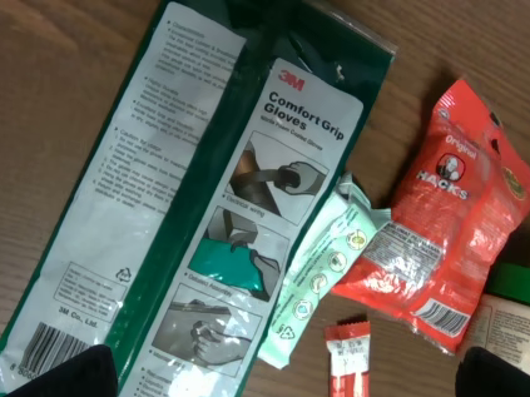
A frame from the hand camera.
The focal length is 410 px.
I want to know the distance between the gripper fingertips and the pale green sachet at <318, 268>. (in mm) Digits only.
161

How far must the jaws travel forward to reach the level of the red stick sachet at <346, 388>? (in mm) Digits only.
138

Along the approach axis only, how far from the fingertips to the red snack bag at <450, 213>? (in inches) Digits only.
6.6

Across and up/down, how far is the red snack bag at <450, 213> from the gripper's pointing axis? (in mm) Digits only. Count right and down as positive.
+108, +36

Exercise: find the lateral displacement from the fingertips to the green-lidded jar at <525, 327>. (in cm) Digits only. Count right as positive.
+15.9

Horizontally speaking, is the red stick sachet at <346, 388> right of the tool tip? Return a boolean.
True

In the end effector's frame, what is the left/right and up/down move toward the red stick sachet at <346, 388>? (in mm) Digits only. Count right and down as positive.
+46, +160

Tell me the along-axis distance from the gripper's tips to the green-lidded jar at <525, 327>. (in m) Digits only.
0.137

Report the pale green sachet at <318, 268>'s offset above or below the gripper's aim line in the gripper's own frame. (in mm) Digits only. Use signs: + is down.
+64

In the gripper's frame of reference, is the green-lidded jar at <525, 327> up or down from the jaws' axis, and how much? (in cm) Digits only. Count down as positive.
+10.3

